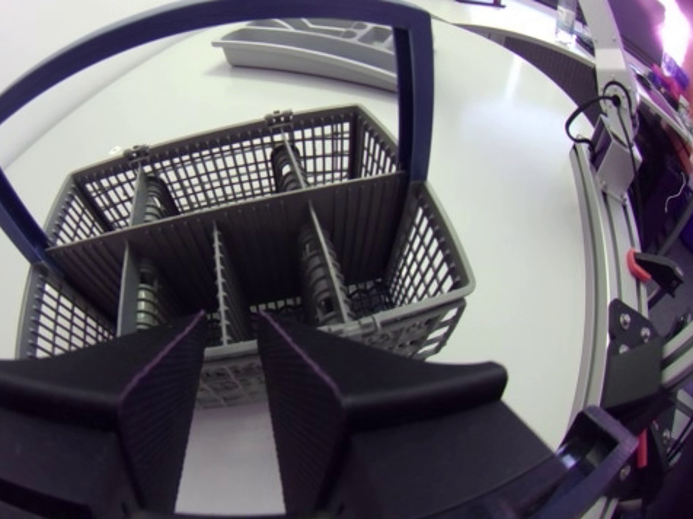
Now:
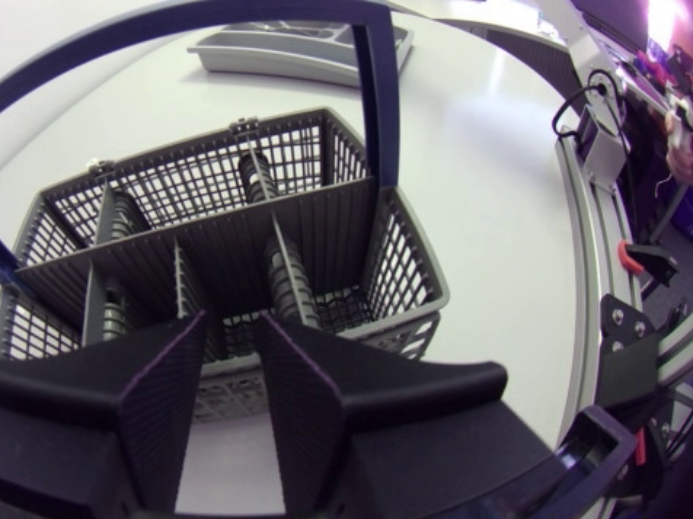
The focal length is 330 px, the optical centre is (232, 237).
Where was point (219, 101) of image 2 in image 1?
[243, 95]
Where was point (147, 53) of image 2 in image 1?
[170, 45]
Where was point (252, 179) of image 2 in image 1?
[285, 170]
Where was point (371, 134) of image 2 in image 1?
[405, 130]
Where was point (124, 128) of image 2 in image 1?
[148, 118]
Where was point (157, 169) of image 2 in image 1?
[192, 156]
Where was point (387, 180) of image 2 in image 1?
[418, 175]
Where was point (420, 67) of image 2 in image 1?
[442, 70]
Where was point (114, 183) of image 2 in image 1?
[147, 168]
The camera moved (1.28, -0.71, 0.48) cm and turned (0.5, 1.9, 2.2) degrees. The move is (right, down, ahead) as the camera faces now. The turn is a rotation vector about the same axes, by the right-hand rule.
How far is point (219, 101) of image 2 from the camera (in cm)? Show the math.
Match in image 1: (243, 95)
Lens distortion: too large to triangulate
Estimated depth: about 47.6 cm
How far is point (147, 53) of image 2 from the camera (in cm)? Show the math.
Match in image 1: (170, 45)
Lens distortion: too large to triangulate
Estimated depth: about 76.0 cm
